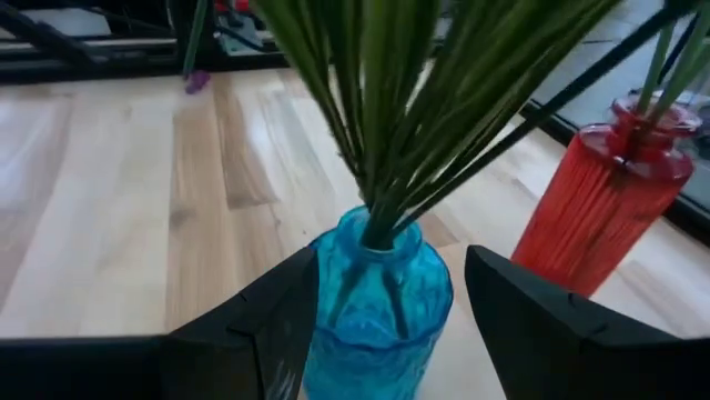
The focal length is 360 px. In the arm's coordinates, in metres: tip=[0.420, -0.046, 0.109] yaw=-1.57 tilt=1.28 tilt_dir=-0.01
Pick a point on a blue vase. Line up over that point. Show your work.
Blue vase: pixel (378, 327)
Spot straight below the gripper: (394, 264)
Offset right in the picture ≈ -0.002 m
Offset up in the picture ≈ -0.006 m
Picture right, in the arm's axes = (cos(yaw), sin(yaw)) = (cos(-1.57), sin(-1.57)) = (0.001, -1.000)
Picture up, in the arm's axes = (-sin(yaw), cos(yaw)) = (1.000, 0.001)
Move = offset right × picture right + offset up × picture up = -0.002 × (0.001, -1.000) + (-0.006) × (1.000, 0.001) = (-0.006, 0.002) m
Goal = tip + move = (0.420, -0.046) + (-0.006, 0.002) = (0.414, -0.044) m
Length of the move = √((-0.006)² + 0.002²) = 0.006 m
Lined up before the move (within 0.02 m)? 0.006 < 0.02, so yes
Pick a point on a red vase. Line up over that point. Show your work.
Red vase: pixel (625, 171)
Spot straight below the gripper: (394, 264)
Offset right in the picture ≈ 0.113 m
Offset up in the picture ≈ 0.067 m
Picture right, in the arm's axes = (cos(yaw), sin(yaw)) = (cos(-1.57), sin(-1.57)) = (0.001, -1.000)
Picture up, in the arm's axes = (-sin(yaw), cos(yaw)) = (1.000, 0.001)
Move = offset right × picture right + offset up × picture up = 0.113 × (0.001, -1.000) + 0.067 × (1.000, 0.001) = (0.067, -0.113) m
Goal = tip + move = (0.420, -0.046) + (0.067, -0.113) = (0.487, -0.159) m
Length of the move = √(0.067² + (-0.113)²) = 0.131 m
Lined up before the move (within 0.02 m)? 0.131 ≥ 0.02, so no
